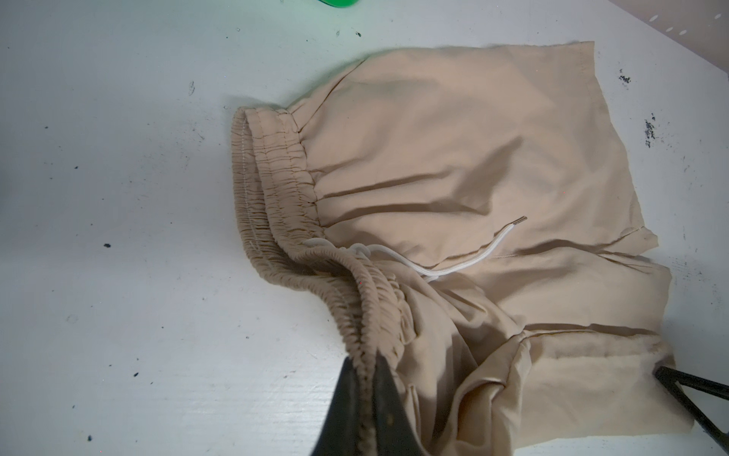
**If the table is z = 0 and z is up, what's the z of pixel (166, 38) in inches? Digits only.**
0.0

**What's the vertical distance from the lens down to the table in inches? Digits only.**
9.4

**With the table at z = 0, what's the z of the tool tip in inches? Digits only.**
5.5

